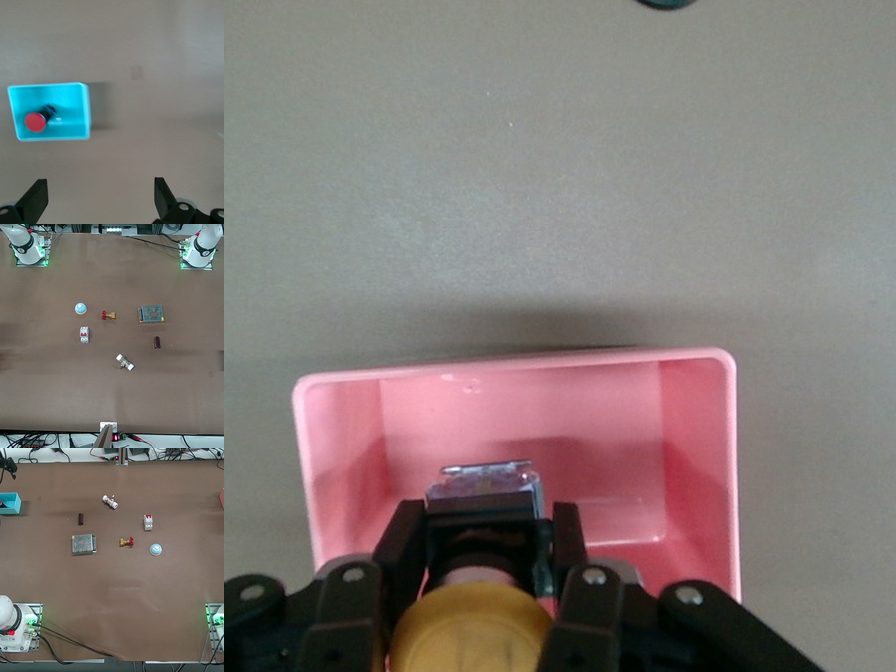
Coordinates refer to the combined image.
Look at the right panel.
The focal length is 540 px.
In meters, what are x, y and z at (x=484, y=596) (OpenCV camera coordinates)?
(-0.016, 0.056, 0.115)

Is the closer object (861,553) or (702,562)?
(702,562)

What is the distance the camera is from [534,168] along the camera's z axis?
0.239m

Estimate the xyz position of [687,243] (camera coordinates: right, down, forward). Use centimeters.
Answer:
(5.7, -4.2, 24.6)

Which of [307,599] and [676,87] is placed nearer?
[307,599]

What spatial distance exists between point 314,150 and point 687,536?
0.234 meters

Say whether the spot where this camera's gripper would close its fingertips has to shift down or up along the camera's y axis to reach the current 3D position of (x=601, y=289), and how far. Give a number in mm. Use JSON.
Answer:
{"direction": "up", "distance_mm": 81}

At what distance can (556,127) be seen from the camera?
238 mm

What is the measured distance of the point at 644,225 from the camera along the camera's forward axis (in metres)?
0.244

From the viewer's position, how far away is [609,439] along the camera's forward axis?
9.85 inches

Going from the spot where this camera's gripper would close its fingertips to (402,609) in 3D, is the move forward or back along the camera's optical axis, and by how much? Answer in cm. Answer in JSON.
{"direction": "back", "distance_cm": 3.4}

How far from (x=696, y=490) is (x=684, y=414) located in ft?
0.100

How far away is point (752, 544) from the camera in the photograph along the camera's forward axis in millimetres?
262

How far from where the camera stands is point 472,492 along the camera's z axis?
0.538 feet

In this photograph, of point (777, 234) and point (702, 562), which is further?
point (777, 234)

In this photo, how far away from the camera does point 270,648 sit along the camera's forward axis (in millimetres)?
99

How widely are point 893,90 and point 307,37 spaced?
0.845ft

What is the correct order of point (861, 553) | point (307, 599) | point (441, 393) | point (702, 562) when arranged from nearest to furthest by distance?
point (307, 599), point (702, 562), point (441, 393), point (861, 553)

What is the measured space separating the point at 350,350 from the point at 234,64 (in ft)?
0.439

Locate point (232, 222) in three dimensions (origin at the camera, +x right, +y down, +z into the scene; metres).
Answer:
(-0.146, -0.051, 0.232)

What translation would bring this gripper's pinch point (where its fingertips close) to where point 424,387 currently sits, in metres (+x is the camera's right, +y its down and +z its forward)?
(-0.040, -0.037, 0.079)

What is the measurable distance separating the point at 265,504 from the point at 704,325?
22.0 centimetres

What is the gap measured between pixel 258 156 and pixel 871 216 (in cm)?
27.5

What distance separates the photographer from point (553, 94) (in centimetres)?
23.6

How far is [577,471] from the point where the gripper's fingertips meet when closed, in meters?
0.093

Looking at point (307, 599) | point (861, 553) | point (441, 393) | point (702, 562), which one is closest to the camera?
point (307, 599)

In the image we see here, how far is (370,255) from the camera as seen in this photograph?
23.7 cm
